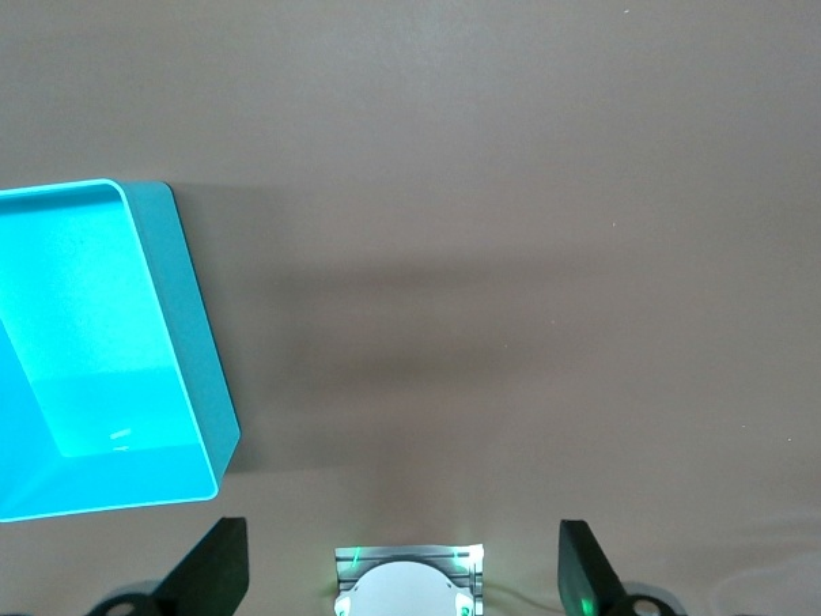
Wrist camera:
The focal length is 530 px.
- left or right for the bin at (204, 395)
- left
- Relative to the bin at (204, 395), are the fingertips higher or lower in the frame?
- Lower.
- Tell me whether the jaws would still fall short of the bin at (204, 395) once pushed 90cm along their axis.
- Nope.
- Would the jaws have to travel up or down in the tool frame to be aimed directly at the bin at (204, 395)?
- Down.
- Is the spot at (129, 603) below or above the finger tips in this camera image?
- Below.
